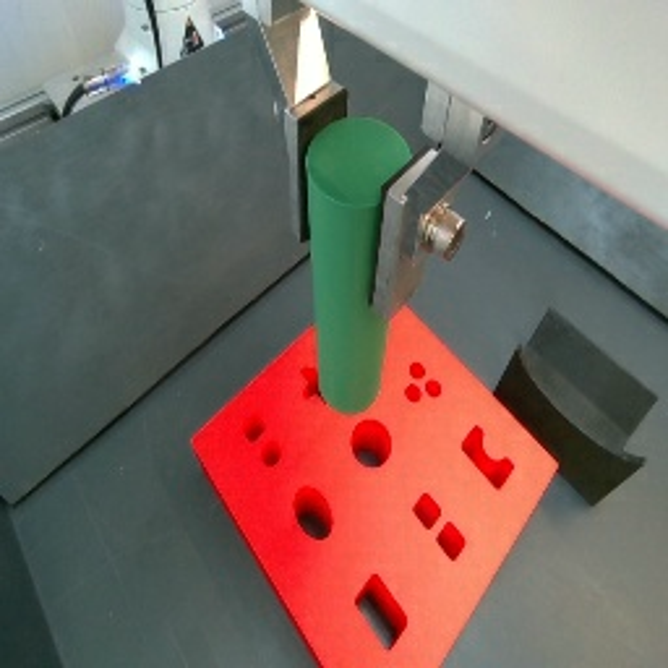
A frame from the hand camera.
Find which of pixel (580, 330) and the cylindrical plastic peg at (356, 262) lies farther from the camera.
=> Pixel (580, 330)
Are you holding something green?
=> Yes, you are.
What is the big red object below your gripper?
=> It is a board with holes of various shapes cut into it.
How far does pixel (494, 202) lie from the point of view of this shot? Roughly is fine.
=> 579 mm
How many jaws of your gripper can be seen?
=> Two jaws of your gripper can be seen.
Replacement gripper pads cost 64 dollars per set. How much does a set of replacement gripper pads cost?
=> A set of replacement gripper pads costs 64 dollars.
